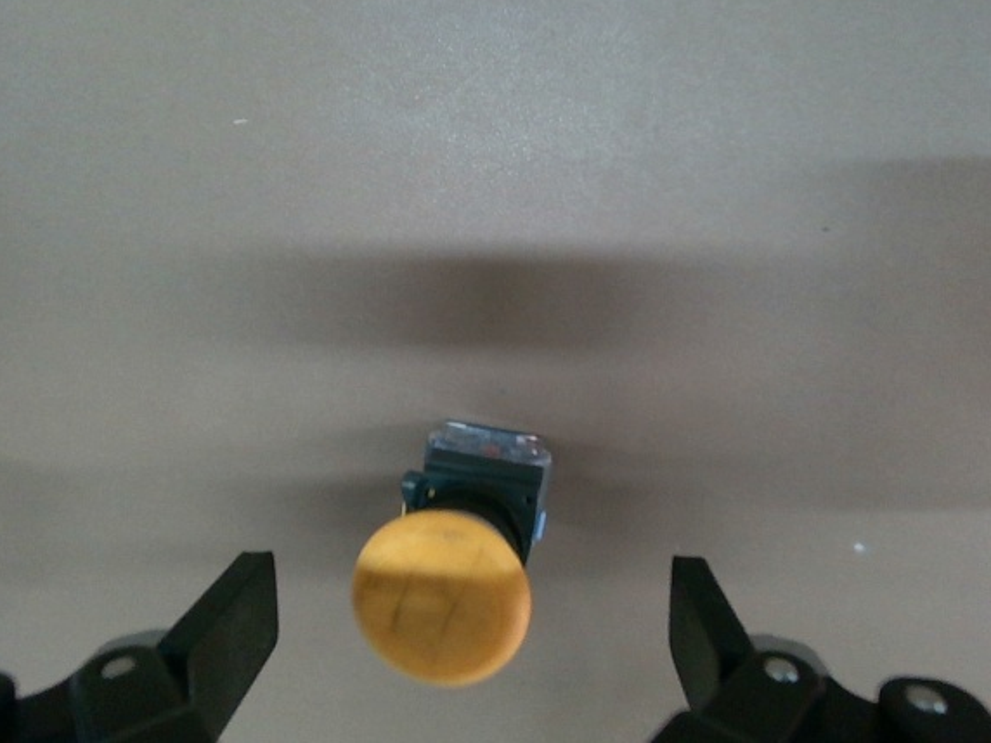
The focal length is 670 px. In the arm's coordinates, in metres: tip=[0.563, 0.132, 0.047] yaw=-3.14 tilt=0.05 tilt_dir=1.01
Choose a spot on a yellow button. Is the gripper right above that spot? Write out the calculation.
Yellow button: pixel (440, 586)
Going straight down, the gripper lands at: (480, 574)
Gap right in the picture ~ -0.006 m
Gap up in the picture ~ 0.012 m
Picture right, in the arm's axes = (cos(yaw), sin(yaw)) = (cos(-3.14), sin(-3.14)) = (-1.000, -0.002)
Picture up, in the arm's axes = (-sin(yaw), cos(yaw)) = (0.002, -1.000)
Move = gap right * picture right + gap up * picture up = -0.006 * (-1.000, -0.002) + 0.012 * (0.002, -1.000) = (0.006, -0.012) m
Goal = tip + move = (0.563, 0.132) + (0.006, -0.012) = (0.569, 0.120) m
Distance to move = sqrt(0.006**2 + (-0.012)**2) = 0.013 m
Lined up (within 0.02 m)? 0.013 < 0.02, so yes
